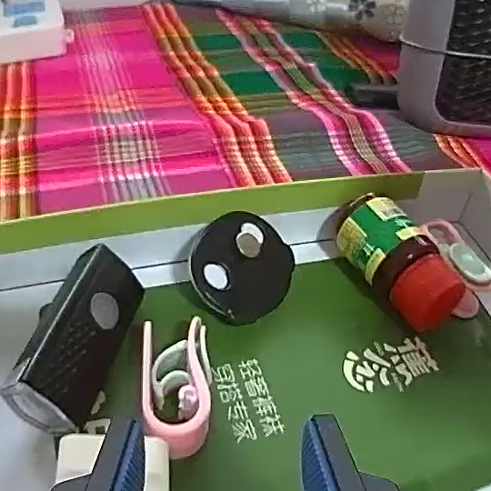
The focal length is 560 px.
If a caption for this image read 'the black round disc is on the left, the black rectangular light is on the right', would the caption contain an error?
yes
Suppose someone pokes the black rectangular light so it slides right in the picture; does it go toward the centre or away from the centre of the frame?
toward the centre
Scanning the photo bottom row first and moving up, which gets encountered later, the black rectangular light or the black round disc?
the black round disc
